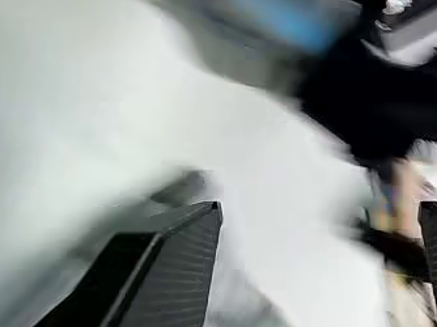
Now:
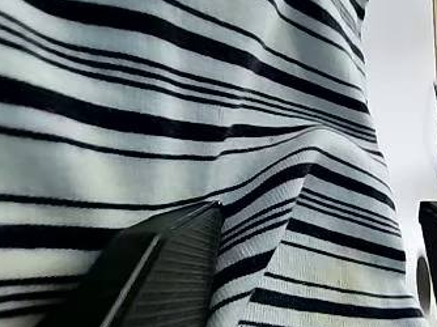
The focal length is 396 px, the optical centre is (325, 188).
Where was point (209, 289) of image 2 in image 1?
on the gripper
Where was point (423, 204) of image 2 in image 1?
on the gripper
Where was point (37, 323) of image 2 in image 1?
on the gripper
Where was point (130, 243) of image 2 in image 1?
on the gripper
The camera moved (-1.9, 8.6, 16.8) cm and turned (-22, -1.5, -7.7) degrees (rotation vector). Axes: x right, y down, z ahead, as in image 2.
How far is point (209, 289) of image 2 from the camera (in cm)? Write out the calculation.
In image 1: it moves with the camera, so can't triangulate
Depth by eye ≈ 8.9 cm
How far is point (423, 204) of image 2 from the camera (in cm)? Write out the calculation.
In image 1: it moves with the camera, so can't triangulate
Depth by eye ≈ 9.5 cm
